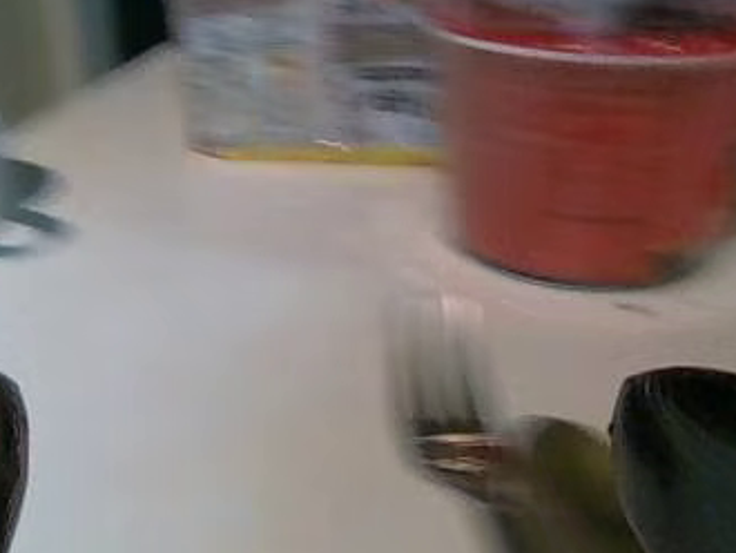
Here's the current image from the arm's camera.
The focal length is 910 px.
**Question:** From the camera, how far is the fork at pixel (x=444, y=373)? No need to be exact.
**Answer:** From the lens, the fork at pixel (x=444, y=373) is about 26 centimeters away.

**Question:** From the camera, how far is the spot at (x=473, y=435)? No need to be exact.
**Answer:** From the lens, the spot at (x=473, y=435) is about 24 centimeters away.

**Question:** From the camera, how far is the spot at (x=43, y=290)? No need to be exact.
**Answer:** From the lens, the spot at (x=43, y=290) is about 31 centimeters away.

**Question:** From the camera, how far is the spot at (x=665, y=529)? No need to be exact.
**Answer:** From the lens, the spot at (x=665, y=529) is about 10 centimeters away.

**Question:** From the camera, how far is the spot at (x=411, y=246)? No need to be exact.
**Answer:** From the lens, the spot at (x=411, y=246) is about 35 centimeters away.

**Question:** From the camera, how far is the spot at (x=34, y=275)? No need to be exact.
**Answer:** From the lens, the spot at (x=34, y=275) is about 32 centimeters away.

